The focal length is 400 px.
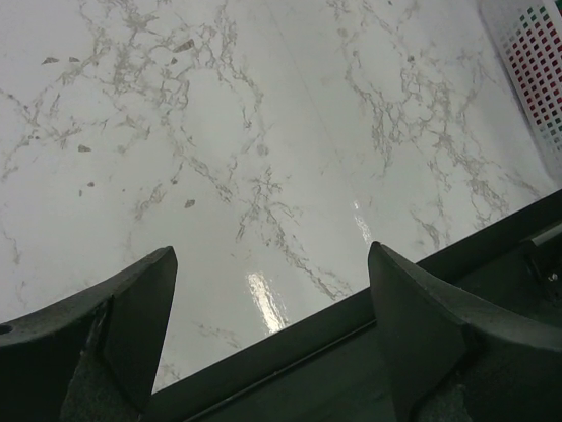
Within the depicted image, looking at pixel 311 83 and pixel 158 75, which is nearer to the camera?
pixel 158 75

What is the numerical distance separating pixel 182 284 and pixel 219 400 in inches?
4.04

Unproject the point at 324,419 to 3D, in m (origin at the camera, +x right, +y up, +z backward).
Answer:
(0.039, -0.185, -0.354)

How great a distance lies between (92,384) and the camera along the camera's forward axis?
0.269 ft

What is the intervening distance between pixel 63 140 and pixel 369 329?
334 millimetres

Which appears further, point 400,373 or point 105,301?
point 400,373

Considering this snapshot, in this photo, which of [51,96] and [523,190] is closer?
[51,96]

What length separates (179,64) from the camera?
0.399 m

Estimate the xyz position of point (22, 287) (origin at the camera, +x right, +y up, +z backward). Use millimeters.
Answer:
(-204, -60, -309)

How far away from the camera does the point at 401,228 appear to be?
0.435 metres

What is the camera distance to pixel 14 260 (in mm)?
311

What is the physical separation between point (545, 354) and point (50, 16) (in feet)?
1.489

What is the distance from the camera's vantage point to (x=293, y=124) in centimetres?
42.3

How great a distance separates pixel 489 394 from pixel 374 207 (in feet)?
1.214

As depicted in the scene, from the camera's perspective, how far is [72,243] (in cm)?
32.8

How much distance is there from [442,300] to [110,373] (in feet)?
0.258

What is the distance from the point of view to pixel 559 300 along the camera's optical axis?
18.35 inches

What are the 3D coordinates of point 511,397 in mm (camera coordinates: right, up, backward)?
(36, -29, -62)

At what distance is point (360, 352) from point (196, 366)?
0.506ft

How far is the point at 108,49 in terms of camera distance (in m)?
0.379

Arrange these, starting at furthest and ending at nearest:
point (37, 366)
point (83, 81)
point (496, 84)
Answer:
point (496, 84) → point (83, 81) → point (37, 366)

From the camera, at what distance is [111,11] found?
0.390 m

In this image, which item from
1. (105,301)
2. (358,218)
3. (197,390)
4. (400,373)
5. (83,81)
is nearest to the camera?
(105,301)
